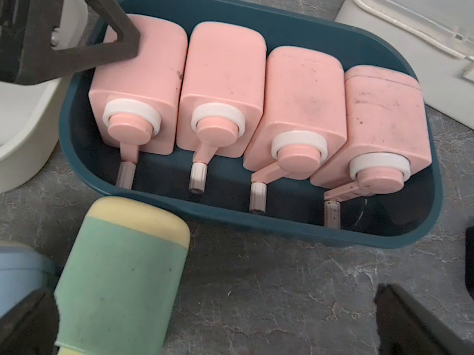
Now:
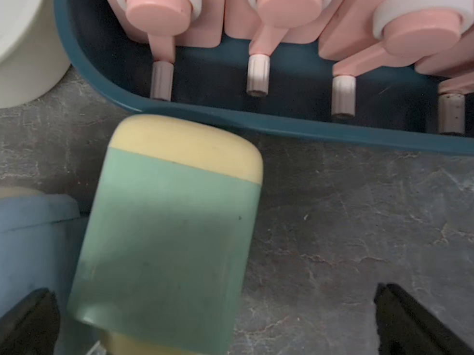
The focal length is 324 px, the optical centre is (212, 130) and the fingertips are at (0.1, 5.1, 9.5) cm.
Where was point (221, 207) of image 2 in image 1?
[158, 261]
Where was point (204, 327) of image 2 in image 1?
[137, 348]
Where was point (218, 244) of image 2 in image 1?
[153, 286]
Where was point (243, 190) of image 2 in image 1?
[175, 251]
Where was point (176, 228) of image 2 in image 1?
[126, 273]
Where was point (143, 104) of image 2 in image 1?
[112, 189]
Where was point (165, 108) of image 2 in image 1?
[128, 193]
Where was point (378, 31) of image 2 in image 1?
[274, 154]
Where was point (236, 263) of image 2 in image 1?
[165, 302]
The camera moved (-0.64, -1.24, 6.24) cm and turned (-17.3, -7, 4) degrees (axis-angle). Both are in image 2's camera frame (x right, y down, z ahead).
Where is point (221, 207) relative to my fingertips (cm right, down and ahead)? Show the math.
Match in image 1: (158, 261)
Lens distortion: small, but non-square pixels can throw off triangulation
Depth: about 10.1 cm
Right of the camera: about 0.3 cm
Down from the camera: about 2.2 cm
From the fingertips = (right, down, depth) - fingertips = (0.3, 2.2, 10.1) - (0.1, 5.1, 9.5) = (0.2, -2.9, 0.6) cm
Between the fingers? no
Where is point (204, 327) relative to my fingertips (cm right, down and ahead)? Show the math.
Match in image 1: (137, 348)
Lens distortion: small
Corrected for the turn = (137, 348) rotated by (17.3, 7, -4) degrees = (195, 227)
Disparity in y = 227 - 327 = -100 px
Pixels from centre = 227 - 130 = 97 px
Depth = (focal length * move down - pixels from centre * move ahead) / disparity = (324 * (-1.24) - 97 * 6.24) / (-100) = (-401.76 - 605.28) / (-100) = -1007.04 / (-100) = 10.1 cm
Right of the camera: about -0.3 cm
Down from the camera: about 5.8 cm
From the fingertips = (right, down, depth) - fingertips = (-0.3, 5.8, 10.1) - (0.1, 5.1, 9.5) = (-0.4, 0.7, 0.6) cm
Between the fingers? yes
